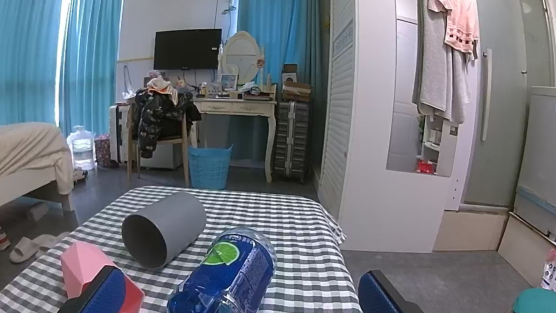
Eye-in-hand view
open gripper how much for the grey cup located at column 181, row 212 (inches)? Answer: 2.5
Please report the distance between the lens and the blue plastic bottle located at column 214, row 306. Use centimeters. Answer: 18.5
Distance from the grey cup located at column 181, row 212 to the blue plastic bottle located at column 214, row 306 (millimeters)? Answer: 168
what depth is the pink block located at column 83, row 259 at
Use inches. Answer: 8.7
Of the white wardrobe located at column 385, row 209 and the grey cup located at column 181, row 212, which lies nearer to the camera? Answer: grey cup
